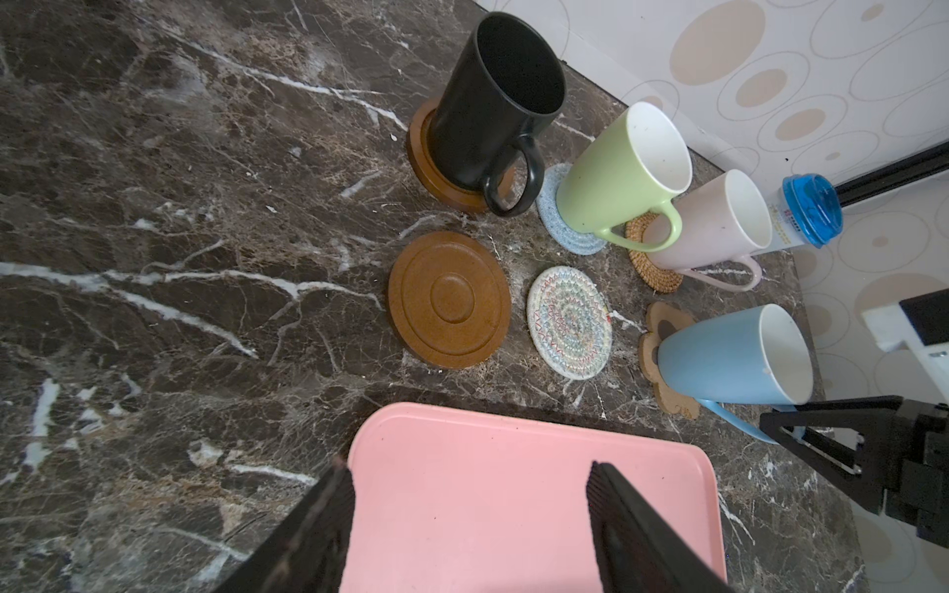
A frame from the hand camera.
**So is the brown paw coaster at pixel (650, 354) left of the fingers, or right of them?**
In the photo, the brown paw coaster at pixel (650, 354) is found to the right of the gripper.

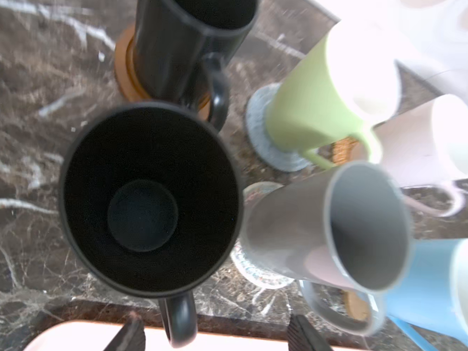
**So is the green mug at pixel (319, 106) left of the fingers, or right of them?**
In the photo, the green mug at pixel (319, 106) is found to the right of the gripper.

